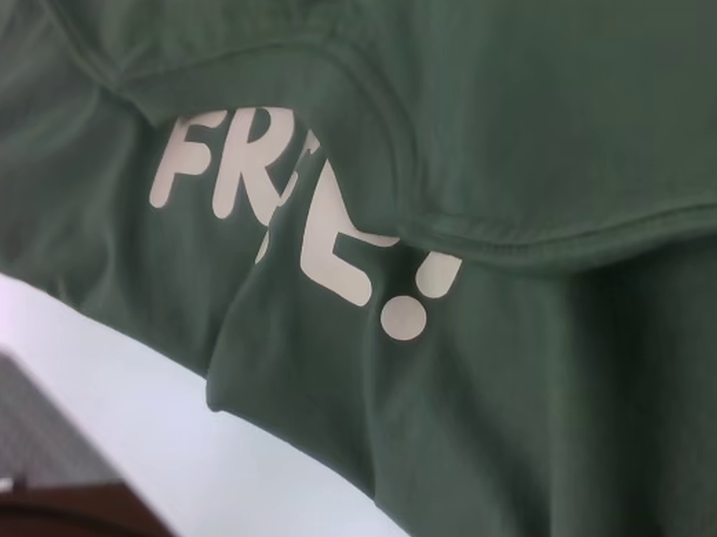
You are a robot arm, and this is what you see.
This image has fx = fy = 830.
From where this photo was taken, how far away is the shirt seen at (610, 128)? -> 22.1 centimeters
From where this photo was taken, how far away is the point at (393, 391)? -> 25.0 centimeters
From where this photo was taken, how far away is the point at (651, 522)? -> 19.9 centimeters
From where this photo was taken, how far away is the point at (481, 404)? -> 23.2 centimeters
